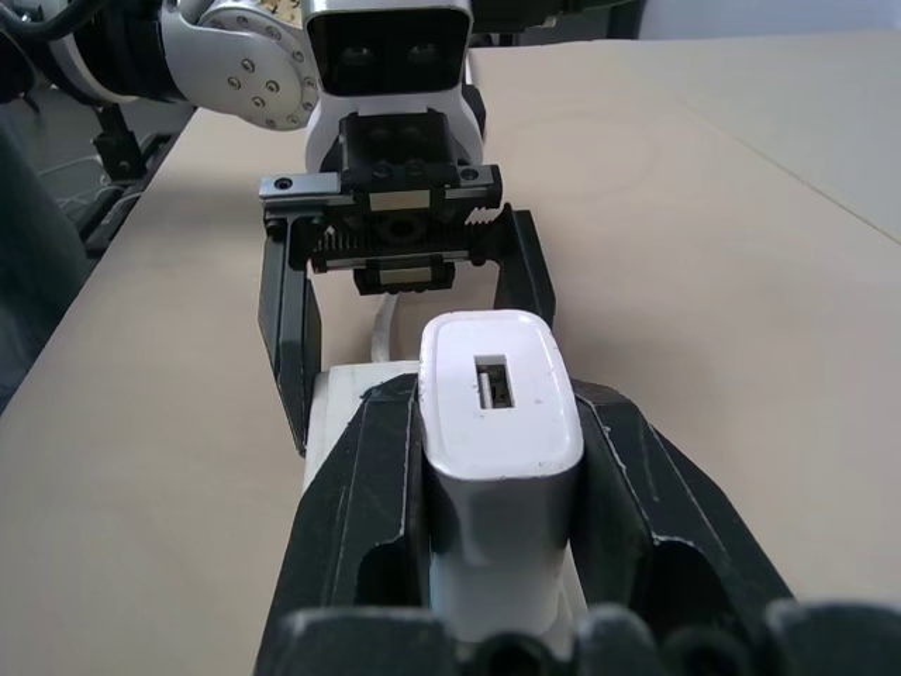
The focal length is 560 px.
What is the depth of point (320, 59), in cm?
15.6
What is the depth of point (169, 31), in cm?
23.3
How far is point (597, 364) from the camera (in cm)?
19.8
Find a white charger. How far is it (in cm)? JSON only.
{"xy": [501, 433], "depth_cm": 7.4}
